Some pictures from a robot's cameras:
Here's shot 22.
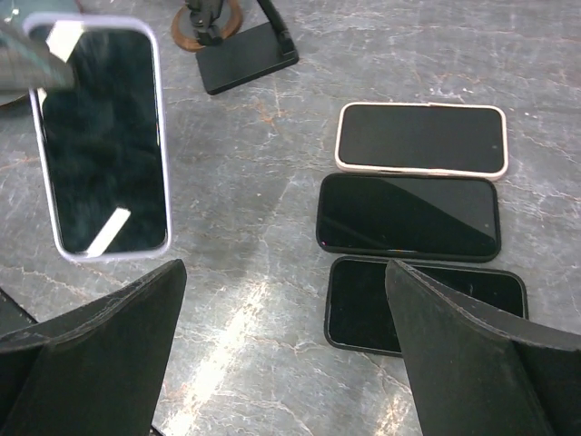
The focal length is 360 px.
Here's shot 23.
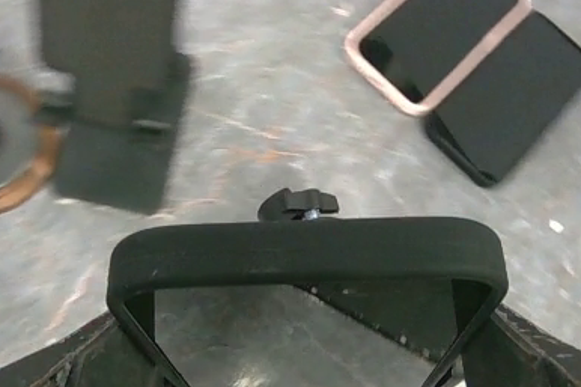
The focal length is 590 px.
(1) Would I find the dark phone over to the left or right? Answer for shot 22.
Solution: right
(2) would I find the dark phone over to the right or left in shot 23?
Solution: right
